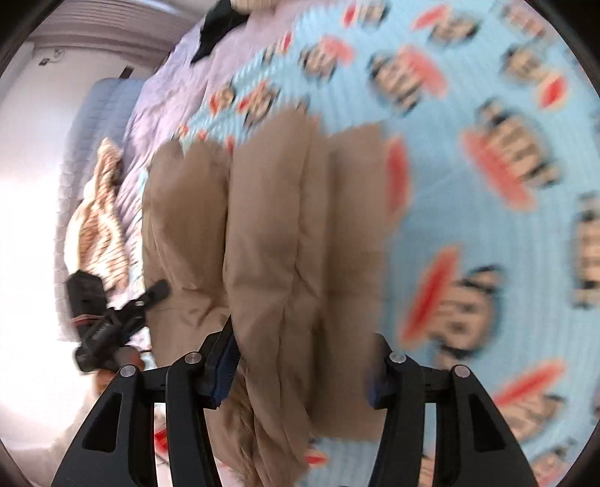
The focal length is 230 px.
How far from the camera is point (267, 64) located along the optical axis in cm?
25.9

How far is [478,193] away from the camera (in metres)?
0.111

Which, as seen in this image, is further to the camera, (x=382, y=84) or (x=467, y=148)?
(x=382, y=84)

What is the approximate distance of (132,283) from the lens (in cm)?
56.5

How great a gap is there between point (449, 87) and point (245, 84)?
0.993 ft

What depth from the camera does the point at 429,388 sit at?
63mm

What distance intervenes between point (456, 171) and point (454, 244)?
5.2 centimetres

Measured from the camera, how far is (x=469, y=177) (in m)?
0.115

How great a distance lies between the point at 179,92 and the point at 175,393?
0.949 metres

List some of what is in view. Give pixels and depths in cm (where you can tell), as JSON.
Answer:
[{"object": "lavender sheet", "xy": [161, 124], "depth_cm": 68.9}, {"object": "striped garment", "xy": [98, 225], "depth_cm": 63.0}, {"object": "tan jacket", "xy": [270, 225]}, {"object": "blanket", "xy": [488, 150]}]

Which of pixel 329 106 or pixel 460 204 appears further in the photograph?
pixel 329 106

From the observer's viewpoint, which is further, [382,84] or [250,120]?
[250,120]

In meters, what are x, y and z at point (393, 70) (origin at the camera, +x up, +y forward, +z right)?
(0.171, 0.145, 0.092)

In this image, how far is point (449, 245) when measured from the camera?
0.123m

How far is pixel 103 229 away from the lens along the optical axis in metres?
0.630

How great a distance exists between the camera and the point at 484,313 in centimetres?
10.1

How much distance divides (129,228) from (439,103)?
0.864 m

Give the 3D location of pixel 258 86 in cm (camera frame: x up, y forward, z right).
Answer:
(25.0, 27.0, -5.3)
